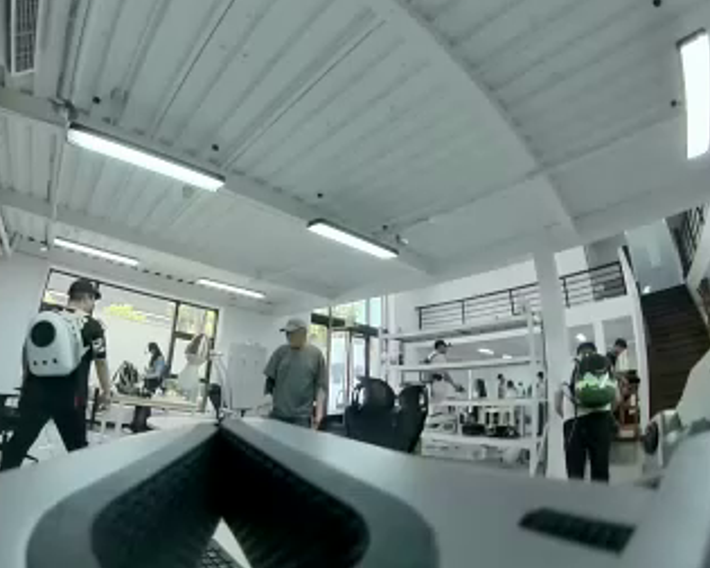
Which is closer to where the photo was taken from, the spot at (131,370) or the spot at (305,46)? the spot at (305,46)
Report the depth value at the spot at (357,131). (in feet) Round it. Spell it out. eight feet
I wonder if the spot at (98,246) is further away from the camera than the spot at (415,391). yes
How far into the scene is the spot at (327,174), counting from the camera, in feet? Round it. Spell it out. ten feet
